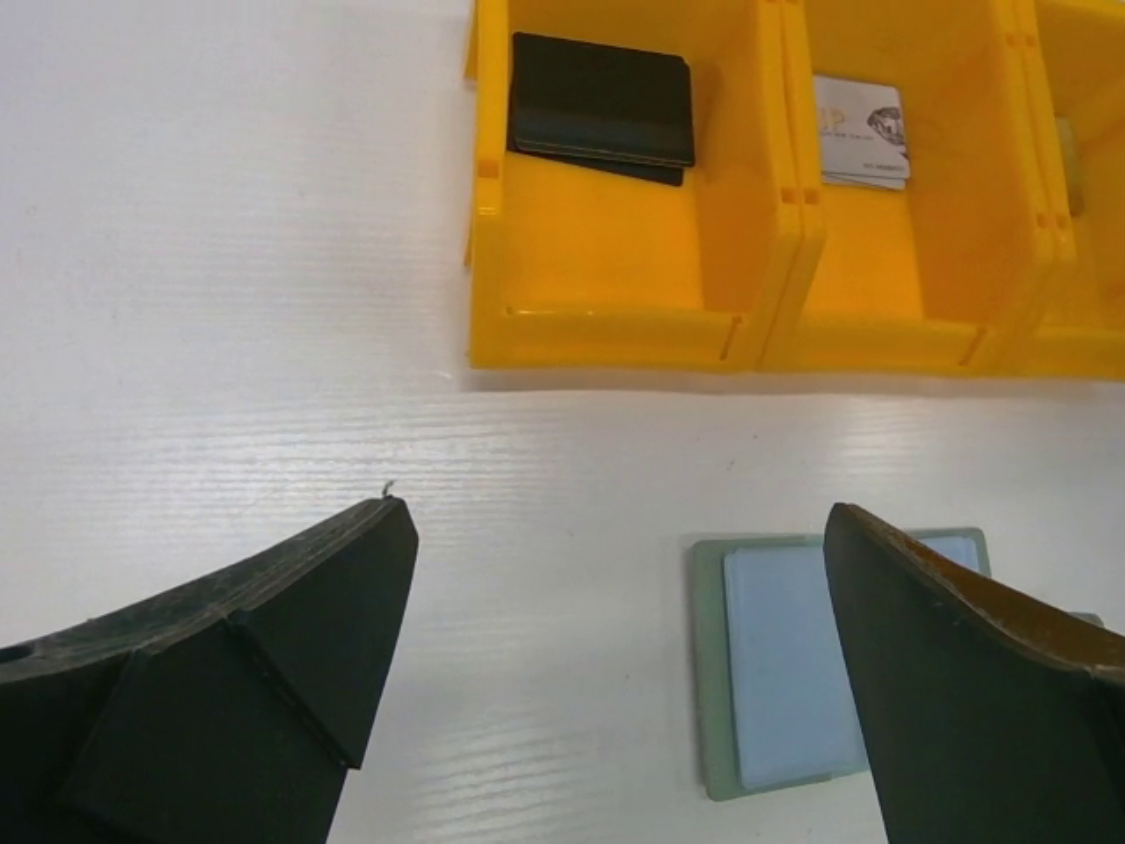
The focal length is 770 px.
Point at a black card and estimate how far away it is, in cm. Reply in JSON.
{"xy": [602, 104], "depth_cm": 34.7}
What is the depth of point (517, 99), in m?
0.338
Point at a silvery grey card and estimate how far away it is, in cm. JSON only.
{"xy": [862, 132], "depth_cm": 39.0}
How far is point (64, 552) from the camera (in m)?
0.265
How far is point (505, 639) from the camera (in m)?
0.302
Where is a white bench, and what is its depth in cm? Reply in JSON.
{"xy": [150, 264], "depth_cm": 29.0}
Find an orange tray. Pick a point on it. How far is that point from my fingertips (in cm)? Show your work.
Where the fingertips would meet: pixel (615, 516), depth ≈ 14.9 cm
Orange tray: pixel (640, 336), depth ≈ 30.6 cm
Forward = object depth - fingertip depth = 30.6 - 14.9 = 15.7 cm
Right of the fingertips ≈ 0.5 cm
Down from the fingertips ≈ -5.4 cm
Total distance = √(forward² + right² + down²) = √(15.7² + 0.5² + (-5.4)²) = 16.6 cm
